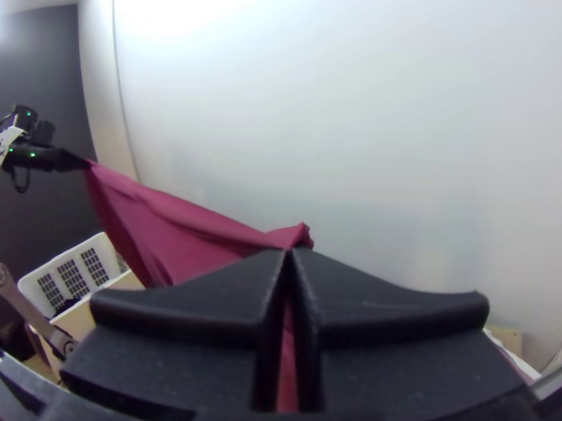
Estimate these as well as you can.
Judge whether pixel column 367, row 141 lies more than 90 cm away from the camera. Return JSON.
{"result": false}
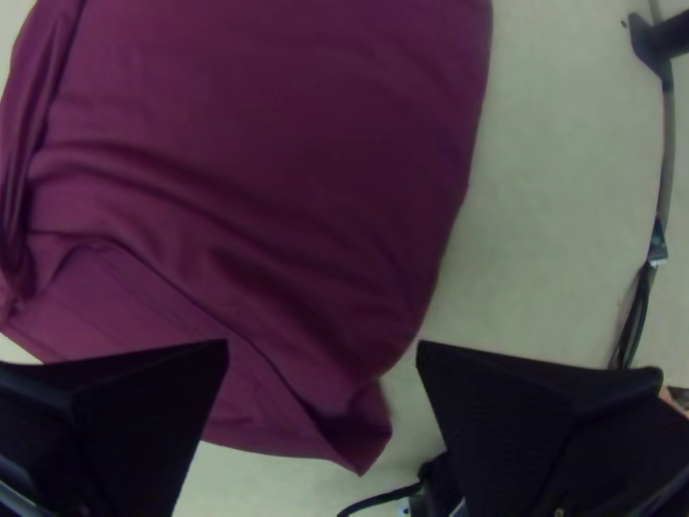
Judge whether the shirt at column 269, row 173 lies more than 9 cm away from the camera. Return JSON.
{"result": true}
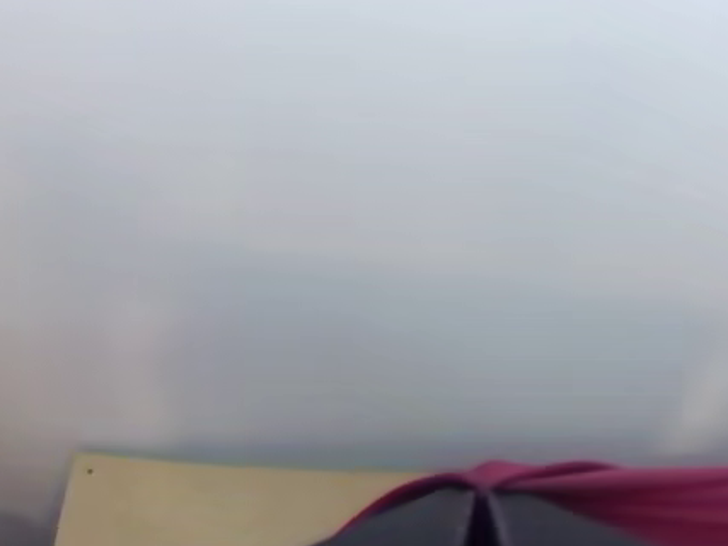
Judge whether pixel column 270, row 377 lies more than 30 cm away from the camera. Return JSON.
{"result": true}
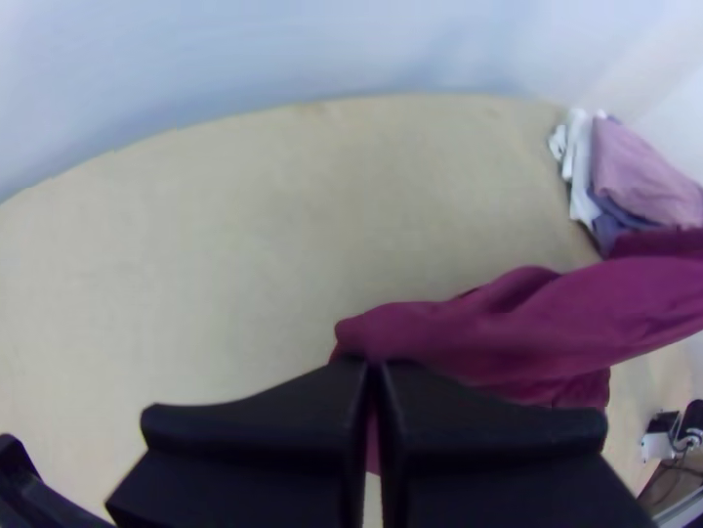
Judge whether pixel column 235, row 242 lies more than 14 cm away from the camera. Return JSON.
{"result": true}
